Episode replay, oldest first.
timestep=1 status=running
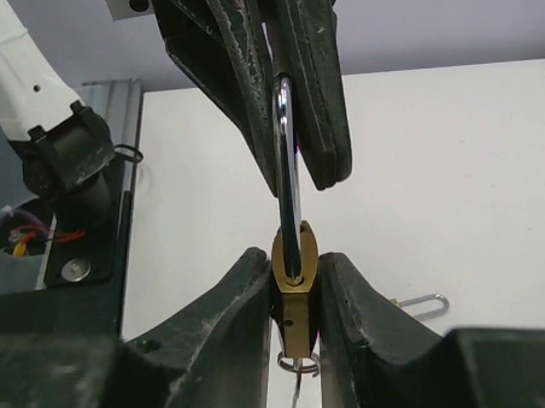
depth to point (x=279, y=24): 10.4cm
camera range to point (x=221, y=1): 10.2cm
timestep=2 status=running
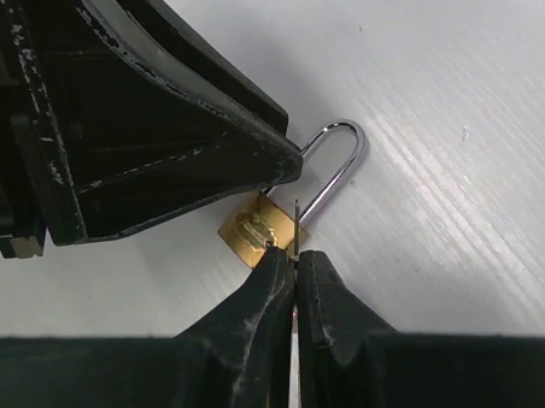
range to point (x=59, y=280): 24.0cm
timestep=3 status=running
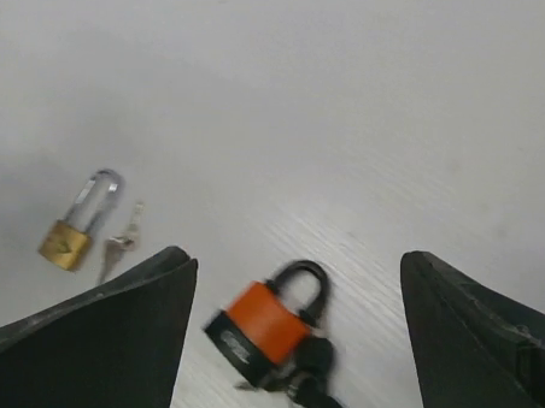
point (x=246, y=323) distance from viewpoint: 26.1cm
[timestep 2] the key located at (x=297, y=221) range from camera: 19.6cm
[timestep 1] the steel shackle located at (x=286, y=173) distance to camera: 10.6cm
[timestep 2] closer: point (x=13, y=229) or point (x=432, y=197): point (x=13, y=229)
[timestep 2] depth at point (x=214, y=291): 20.9cm
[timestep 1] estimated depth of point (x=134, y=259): 54.1cm
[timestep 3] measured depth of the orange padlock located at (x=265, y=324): 25.8cm
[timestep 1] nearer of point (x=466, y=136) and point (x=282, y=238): point (x=282, y=238)
